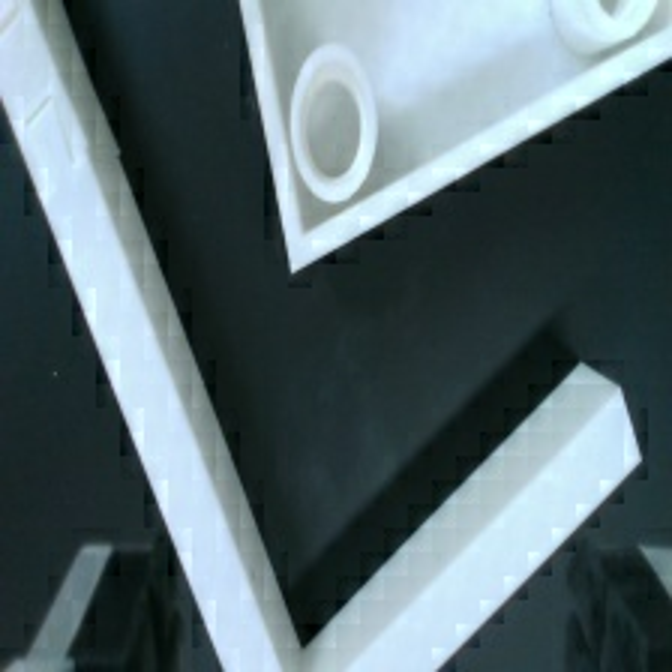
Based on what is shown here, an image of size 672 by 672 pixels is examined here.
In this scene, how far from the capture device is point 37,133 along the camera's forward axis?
17.4cm

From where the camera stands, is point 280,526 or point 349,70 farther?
point 280,526

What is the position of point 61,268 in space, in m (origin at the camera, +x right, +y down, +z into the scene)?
(-0.120, -0.015, 0.205)

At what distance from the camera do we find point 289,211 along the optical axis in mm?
178

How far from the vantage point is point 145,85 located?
0.660 feet

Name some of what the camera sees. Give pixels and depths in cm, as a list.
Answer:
- round socket (325, 121): 20.2 cm

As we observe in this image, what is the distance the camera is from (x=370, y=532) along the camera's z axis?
0.222 meters

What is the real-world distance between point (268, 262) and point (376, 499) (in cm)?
7.9

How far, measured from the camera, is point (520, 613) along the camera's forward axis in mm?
229

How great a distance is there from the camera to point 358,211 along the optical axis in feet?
0.594

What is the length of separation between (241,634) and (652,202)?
21.0 centimetres

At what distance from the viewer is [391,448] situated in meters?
0.219

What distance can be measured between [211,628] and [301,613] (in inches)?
1.79

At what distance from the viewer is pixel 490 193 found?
211 mm

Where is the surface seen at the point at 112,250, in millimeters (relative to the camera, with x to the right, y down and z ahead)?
(-85, -17, 178)

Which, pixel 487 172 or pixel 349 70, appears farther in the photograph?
pixel 487 172

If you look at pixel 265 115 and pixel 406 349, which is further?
pixel 406 349

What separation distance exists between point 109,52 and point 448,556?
18.4 centimetres
